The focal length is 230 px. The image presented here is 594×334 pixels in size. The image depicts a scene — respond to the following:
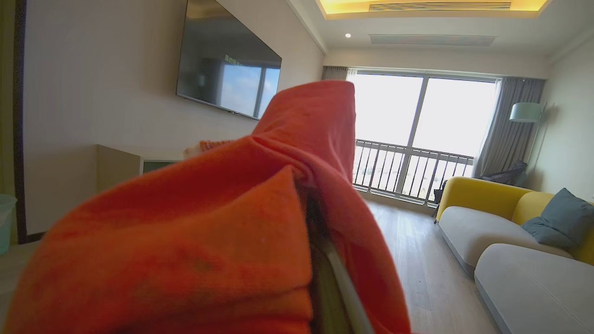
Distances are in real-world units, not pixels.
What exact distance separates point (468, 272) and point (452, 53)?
114.62 inches

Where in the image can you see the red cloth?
(209, 232)

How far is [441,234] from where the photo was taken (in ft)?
7.44

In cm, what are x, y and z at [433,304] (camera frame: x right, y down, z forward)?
(71.1, 71.6, 116.9)

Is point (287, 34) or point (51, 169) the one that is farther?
point (287, 34)

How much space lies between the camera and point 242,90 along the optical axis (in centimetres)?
196.7

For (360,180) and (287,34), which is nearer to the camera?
(287,34)

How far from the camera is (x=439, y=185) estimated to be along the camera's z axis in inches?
128.07

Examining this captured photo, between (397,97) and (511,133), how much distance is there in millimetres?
1473

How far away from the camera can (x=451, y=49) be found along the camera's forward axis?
3060 mm

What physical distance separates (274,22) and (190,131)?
4.863 feet

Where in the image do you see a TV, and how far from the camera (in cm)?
[227, 70], 177.3 cm

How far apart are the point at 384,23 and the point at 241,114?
7.319ft

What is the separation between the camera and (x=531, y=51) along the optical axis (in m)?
2.69

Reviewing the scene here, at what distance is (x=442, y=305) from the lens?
46.27 inches

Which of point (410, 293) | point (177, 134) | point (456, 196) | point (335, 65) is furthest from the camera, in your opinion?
point (335, 65)

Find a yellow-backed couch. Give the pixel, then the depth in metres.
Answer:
(510, 268), 1.015 metres

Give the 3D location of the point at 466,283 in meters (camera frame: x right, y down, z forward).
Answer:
(1.077, 0.738, 1.418)

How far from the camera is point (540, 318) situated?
0.73m

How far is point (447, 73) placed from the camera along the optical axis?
3.13 metres
